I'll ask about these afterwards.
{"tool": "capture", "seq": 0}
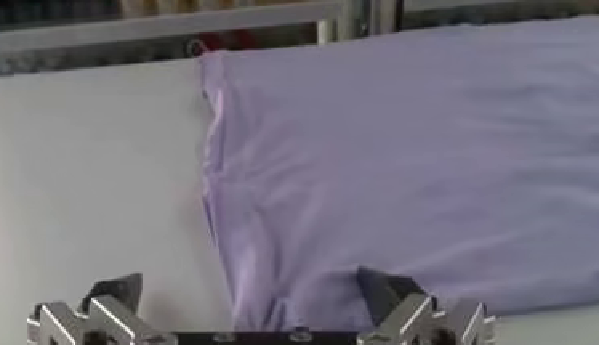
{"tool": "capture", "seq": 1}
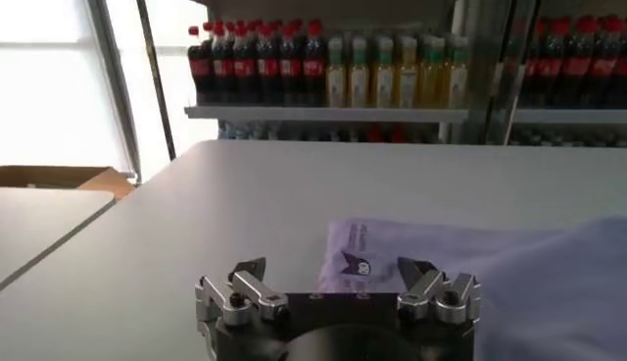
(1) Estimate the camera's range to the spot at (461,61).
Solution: About 36.7 inches.
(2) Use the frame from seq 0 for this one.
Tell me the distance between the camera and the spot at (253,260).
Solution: I'd say 9.5 inches.
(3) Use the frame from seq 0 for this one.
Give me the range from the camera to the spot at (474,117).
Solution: About 14.9 inches.
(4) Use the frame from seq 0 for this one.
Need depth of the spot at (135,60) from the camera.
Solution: 48.2 inches, roughly.
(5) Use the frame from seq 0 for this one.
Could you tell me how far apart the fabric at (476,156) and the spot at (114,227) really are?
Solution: Around 8.4 inches.
